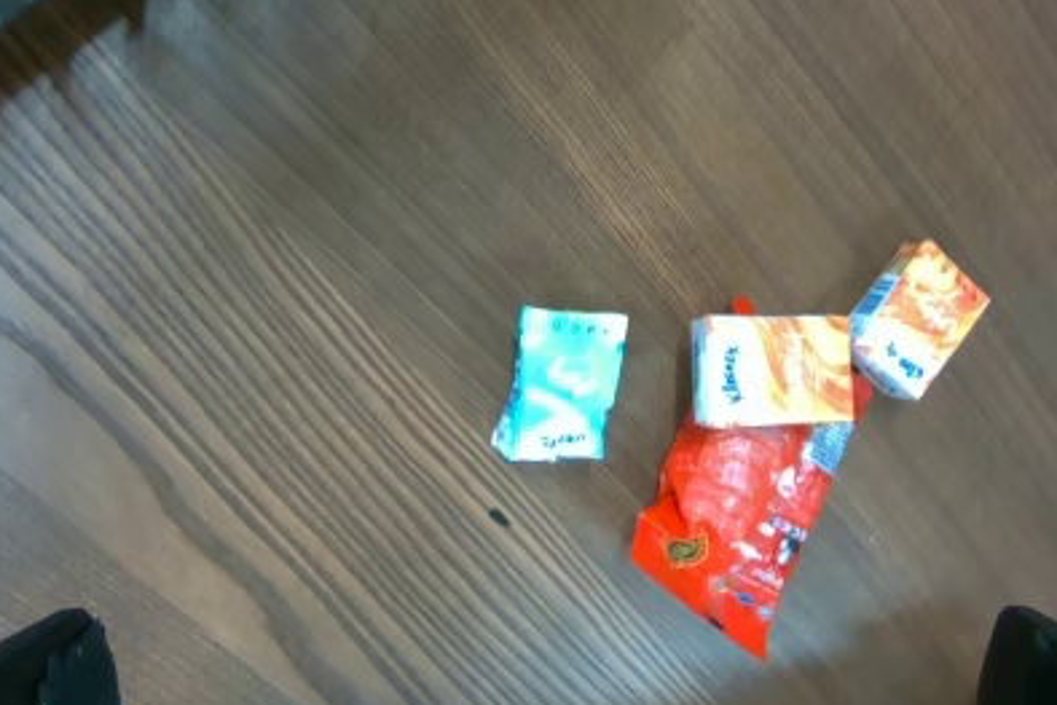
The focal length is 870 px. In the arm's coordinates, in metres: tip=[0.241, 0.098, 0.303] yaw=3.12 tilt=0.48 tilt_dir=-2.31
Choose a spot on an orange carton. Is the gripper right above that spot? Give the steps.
Orange carton: pixel (918, 309)
Going straight down, the gripper lands at: (320, 351)
Offset right in the picture ~ 0.310 m
Offset up in the picture ~ 0.019 m
Picture right, in the arm's axes = (cos(yaw), sin(yaw)) = (cos(3.12), sin(3.12)) = (-1.000, 0.022)
Picture up, in the arm's axes = (-sin(yaw), cos(yaw)) = (-0.022, -1.000)
Move = offset right * picture right + offset up * picture up = 0.310 * (-1.000, 0.022) + 0.019 * (-0.022, -1.000) = (-0.310, -0.012) m
New position = tip + move = (0.241, 0.098) + (-0.310, -0.012) = (-0.069, 0.086) m
Length of the move = sqrt((-0.310)**2 + (-0.012)**2) = 0.310 m
Lined up (within 0.02 m)? 0.310 >= 0.02, so no
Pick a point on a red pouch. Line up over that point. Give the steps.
Red pouch: pixel (722, 529)
Going straight down, the gripper lands at: (320, 351)
Offset right in the picture ~ 0.190 m
Offset up in the picture ~ -0.089 m
Picture right, in the arm's axes = (cos(yaw), sin(yaw)) = (cos(3.12), sin(3.12)) = (-1.000, 0.022)
Picture up, in the arm's axes = (-sin(yaw), cos(yaw)) = (-0.022, -1.000)
Move = offset right * picture right + offset up * picture up = 0.190 * (-1.000, 0.022) + (-0.089) * (-0.022, -1.000) = (-0.188, 0.093) m
New position = tip + move = (0.241, 0.098) + (-0.188, 0.093) = (0.053, 0.191) m
Length of the move = sqrt((-0.188)**2 + 0.093**2) = 0.210 m
Lined up to begin with (within 0.02 m)? 0.210 >= 0.02, so no
